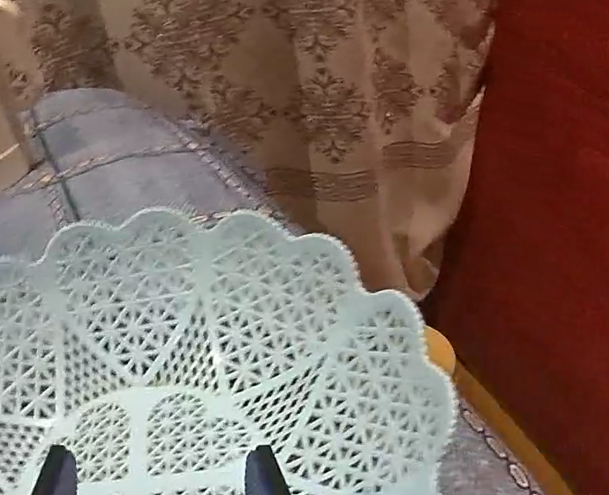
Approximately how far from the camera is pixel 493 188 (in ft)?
3.31

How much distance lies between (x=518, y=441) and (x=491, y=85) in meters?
0.69

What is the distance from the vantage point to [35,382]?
0.686ft

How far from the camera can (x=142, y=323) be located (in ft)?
0.77

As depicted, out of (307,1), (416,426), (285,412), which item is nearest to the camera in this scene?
(416,426)

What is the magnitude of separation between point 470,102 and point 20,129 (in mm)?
815

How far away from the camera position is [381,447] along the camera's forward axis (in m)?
0.17

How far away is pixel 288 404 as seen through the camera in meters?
0.21

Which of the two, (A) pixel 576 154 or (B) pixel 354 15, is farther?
(A) pixel 576 154

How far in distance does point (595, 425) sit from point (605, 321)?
0.19 m

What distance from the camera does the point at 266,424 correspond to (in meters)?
0.21

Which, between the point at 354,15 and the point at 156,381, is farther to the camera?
the point at 354,15

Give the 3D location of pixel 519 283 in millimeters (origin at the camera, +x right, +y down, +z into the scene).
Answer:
(425, 55, 980)

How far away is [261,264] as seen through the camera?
22.7cm

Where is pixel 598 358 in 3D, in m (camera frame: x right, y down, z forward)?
(0.538, 0.167, 0.833)

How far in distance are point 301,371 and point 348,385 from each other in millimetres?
25

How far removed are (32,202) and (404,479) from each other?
332 millimetres

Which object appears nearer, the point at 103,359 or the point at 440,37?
the point at 103,359

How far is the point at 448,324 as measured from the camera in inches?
45.87

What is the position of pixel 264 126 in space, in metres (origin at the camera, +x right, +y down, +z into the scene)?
(-0.054, -0.184, 0.799)

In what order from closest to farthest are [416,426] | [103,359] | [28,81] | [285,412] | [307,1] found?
1. [416,426]
2. [285,412]
3. [103,359]
4. [28,81]
5. [307,1]

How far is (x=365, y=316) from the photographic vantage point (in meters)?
0.20

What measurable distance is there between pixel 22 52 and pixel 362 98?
51.7 centimetres
